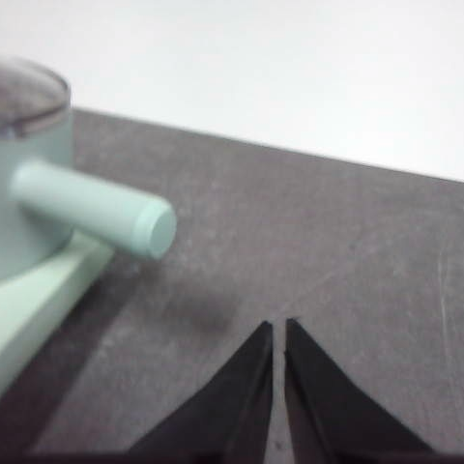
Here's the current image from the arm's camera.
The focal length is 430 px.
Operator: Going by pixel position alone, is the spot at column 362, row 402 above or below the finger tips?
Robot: below
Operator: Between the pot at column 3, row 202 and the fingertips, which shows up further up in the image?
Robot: the pot at column 3, row 202
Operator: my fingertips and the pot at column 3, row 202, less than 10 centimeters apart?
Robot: no
